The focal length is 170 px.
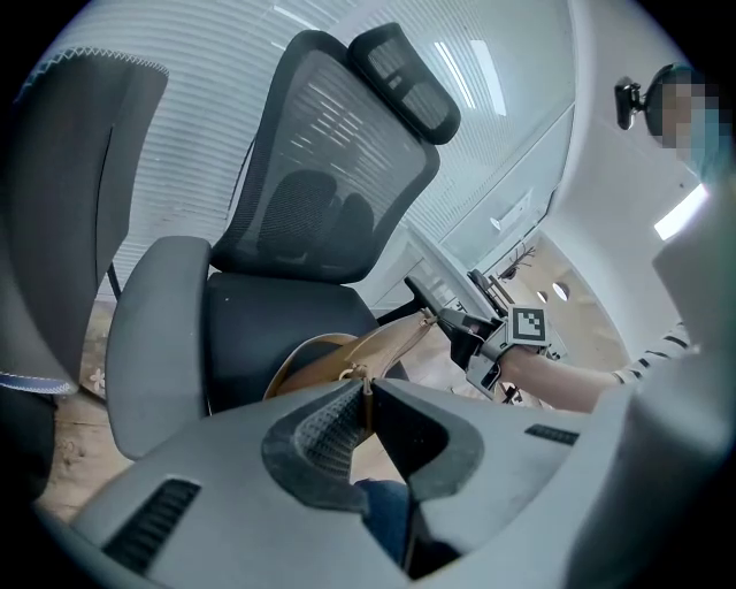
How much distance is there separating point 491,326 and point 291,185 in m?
0.46

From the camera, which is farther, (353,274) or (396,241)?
(396,241)

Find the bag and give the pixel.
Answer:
(335, 362)

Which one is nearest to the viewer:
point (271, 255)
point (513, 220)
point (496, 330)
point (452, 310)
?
point (496, 330)

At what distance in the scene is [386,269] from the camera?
0.94m

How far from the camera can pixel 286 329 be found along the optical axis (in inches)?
14.61

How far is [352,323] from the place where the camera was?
521mm

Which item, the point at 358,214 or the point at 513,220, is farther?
the point at 513,220

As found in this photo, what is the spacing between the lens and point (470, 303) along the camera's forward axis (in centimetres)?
58.7

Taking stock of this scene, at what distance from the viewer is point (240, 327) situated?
0.30m

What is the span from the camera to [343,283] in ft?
2.11

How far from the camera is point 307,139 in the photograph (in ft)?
0.89

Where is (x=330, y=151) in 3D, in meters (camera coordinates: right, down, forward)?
(-0.077, -0.311, 0.311)

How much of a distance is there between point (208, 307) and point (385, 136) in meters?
0.56

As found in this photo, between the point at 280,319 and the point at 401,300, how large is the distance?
132.9 cm

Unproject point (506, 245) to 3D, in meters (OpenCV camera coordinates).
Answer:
(1.889, -0.660, 1.925)

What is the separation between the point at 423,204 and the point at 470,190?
34.9 cm

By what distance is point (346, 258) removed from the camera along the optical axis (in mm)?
533
